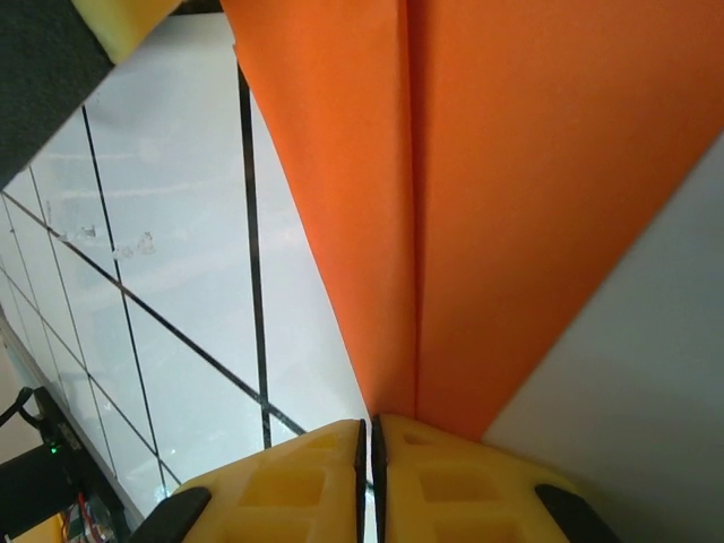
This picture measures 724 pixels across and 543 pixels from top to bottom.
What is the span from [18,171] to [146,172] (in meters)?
0.078

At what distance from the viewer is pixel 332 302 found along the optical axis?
9.3 cm

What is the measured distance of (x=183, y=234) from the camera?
0.133 meters

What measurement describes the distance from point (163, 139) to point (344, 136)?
72 millimetres

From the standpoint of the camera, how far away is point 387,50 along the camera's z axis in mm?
66

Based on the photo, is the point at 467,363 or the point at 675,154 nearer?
the point at 675,154

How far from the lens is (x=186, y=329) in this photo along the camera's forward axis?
0.154 m

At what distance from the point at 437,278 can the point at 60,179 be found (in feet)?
0.666

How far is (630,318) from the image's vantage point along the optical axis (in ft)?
0.182

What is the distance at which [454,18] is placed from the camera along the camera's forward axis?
0.192 ft

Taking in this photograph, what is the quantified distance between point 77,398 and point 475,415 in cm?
37.1

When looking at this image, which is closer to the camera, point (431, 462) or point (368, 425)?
point (431, 462)

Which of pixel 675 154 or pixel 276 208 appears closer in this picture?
pixel 675 154

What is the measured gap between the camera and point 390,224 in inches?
3.02

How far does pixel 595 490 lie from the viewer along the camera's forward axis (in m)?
0.066

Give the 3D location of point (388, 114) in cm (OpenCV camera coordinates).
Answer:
(0.4, -2.5, 7.0)

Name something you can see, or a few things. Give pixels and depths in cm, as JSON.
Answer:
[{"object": "paper", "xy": [475, 170], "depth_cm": 6.4}]

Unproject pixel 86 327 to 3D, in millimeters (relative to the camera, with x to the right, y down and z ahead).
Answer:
(-159, 30, 256)
